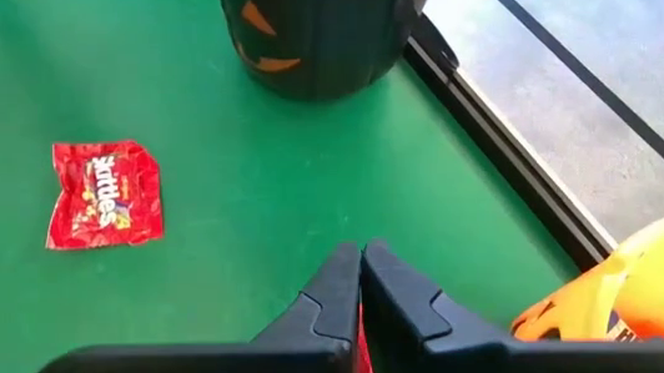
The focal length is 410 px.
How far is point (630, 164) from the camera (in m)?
1.433
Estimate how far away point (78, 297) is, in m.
0.262
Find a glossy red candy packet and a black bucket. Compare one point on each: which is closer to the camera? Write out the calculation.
Glossy red candy packet: at (107, 208), depth ≈ 28.5 cm
Black bucket: at (321, 24), depth ≈ 25.7 cm
Comparison: 25.7 < 28.5
Closer: black bucket
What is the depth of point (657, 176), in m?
1.420
